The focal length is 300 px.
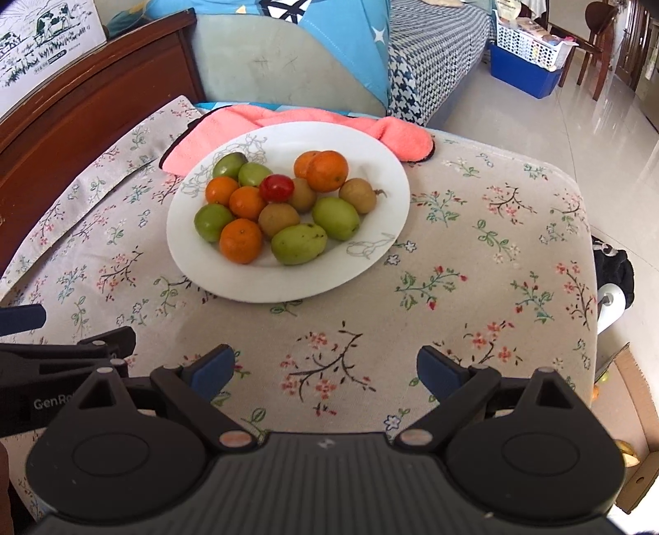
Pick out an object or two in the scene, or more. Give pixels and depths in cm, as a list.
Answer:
- round white ceramic plate [284,288]: 19.6 cm

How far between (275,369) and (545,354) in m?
0.181

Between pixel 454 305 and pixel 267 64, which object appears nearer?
pixel 454 305

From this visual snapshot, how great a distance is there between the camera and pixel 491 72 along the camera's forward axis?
1.204 metres

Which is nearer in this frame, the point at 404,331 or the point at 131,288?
the point at 404,331

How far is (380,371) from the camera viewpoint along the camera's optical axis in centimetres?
17.3

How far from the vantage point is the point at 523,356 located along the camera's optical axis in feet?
0.550

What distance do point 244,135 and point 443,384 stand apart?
293 mm

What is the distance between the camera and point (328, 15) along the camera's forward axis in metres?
0.259

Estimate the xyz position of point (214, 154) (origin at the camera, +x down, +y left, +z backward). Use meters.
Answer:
(-0.124, 0.111, -0.278)

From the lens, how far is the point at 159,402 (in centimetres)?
7.5

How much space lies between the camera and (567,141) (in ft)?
2.867

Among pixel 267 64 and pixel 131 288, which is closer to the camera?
pixel 131 288

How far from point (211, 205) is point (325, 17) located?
0.265m

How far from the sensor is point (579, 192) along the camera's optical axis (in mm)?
262

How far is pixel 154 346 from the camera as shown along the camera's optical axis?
0.192m

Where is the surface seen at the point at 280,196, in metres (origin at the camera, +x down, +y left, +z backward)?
(-0.056, 0.031, -0.208)

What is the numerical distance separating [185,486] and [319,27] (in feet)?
1.332
